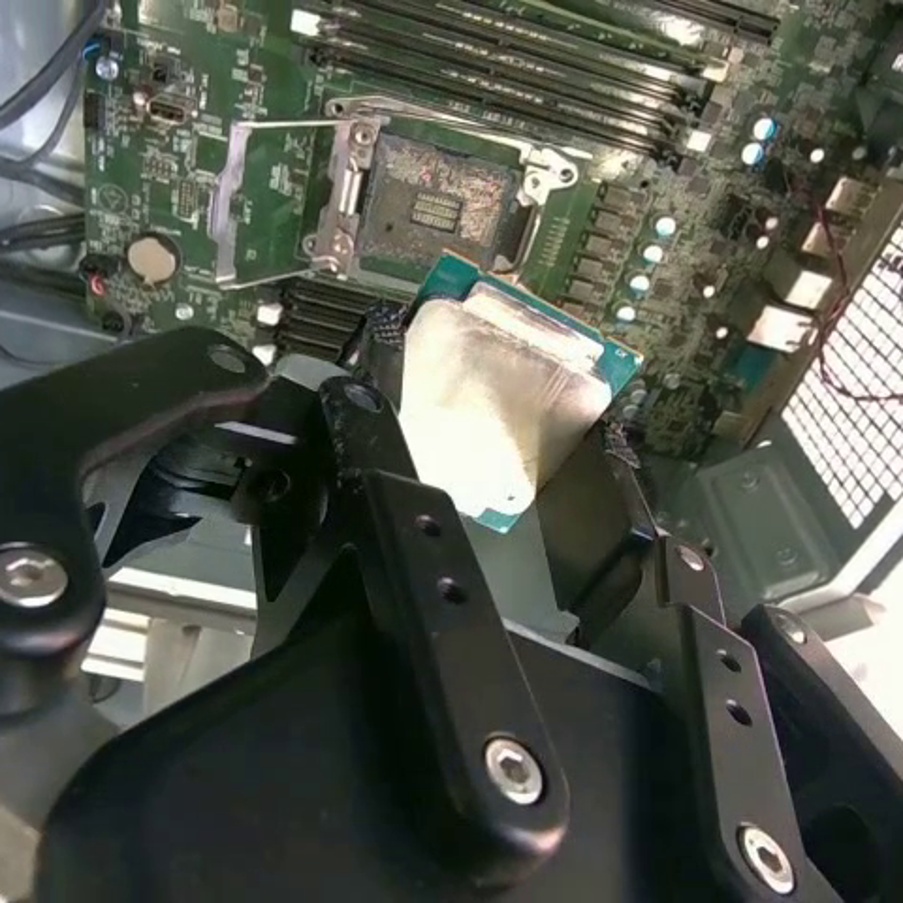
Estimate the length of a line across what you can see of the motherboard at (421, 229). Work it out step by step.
Real size ≈ 29.8 cm
Endpoints: (89, 229), (809, 229)
Size in the image = 809 − 89 = 720 px
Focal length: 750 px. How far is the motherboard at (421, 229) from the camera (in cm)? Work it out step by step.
Distance from the camera = focal length × real size / size in the image = 750 × 29.8 / 720 = 31.0 cm
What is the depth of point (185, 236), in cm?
31.7
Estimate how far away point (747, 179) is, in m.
0.297
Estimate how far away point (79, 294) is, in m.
0.347
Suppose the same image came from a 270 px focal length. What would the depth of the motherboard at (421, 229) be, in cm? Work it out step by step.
Distance from the camera = focal length × real size / size in the image = 270 × 29.8 / 720 = 11.2 cm
